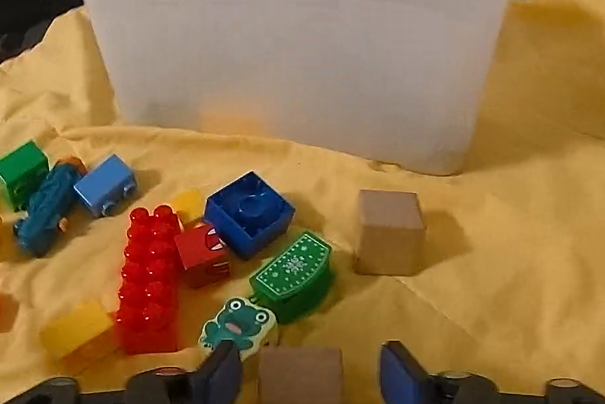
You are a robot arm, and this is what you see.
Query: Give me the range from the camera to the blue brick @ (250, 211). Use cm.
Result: I'd estimate 22.9 centimeters.
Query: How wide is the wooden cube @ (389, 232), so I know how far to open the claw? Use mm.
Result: That'd be about 29 millimeters.
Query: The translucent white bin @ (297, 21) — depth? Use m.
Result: The translucent white bin @ (297, 21) sits about 0.224 meters away.
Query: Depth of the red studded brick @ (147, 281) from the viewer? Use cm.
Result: 19.9 centimeters from the camera.
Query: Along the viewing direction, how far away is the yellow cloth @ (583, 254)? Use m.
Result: Its depth is about 0.219 meters.
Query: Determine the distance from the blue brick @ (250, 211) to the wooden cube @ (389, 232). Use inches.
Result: It's about 2.6 inches.
